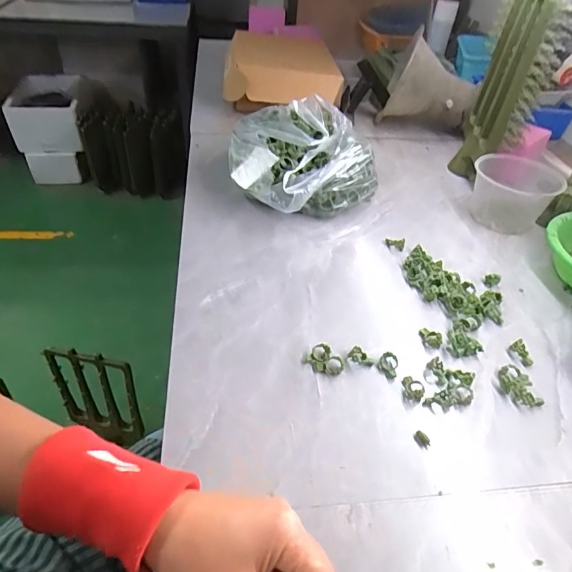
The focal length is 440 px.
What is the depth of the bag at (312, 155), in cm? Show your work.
Edges: (228, 155), (373, 156)
Actual size ≈ 25.5 cm
Size in pixels = √((373 − 228)² + (156 − 155)²) = 145 px
Distance = focal length × actual size ÷ size in pixels = 440 × 25.5 ÷ 145 = 77.4 cm
